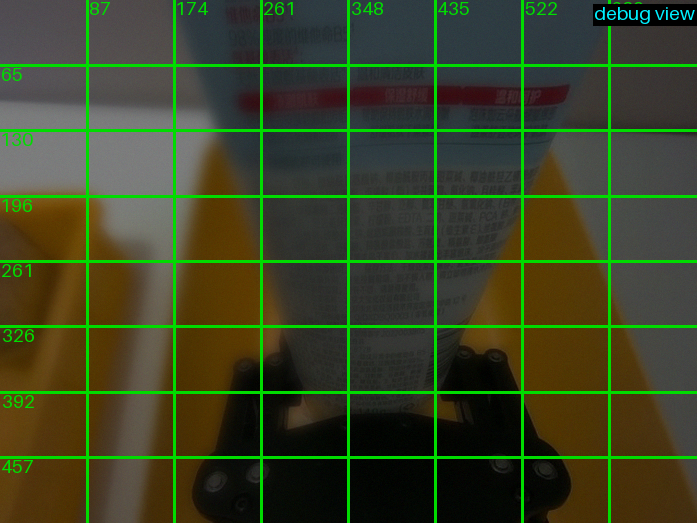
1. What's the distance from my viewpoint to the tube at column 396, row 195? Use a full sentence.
The estimated depth of the tube at column 396, row 195 from the camera is 8.0 centimeters.
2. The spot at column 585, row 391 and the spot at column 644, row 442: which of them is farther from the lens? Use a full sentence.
Of the pair the spot at column 585, row 391 and the spot at column 644, row 442, the one farther out is the spot at column 585, row 391.
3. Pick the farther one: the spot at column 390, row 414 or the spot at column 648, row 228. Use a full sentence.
In terms of distance to the camera, between the spot at column 390, row 414 and the spot at column 648, row 228 the larger belongs to the spot at column 648, row 228.
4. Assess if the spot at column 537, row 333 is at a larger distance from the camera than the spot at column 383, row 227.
Yes
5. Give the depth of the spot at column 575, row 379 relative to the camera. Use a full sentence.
The range from the camera to the spot at column 575, row 379 is 23.5 centimeters.
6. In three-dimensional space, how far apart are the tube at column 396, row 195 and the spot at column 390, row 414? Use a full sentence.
The segment joining the tube at column 396, row 195 and the spot at column 390, row 414 has a length of 7.0 centimeters.
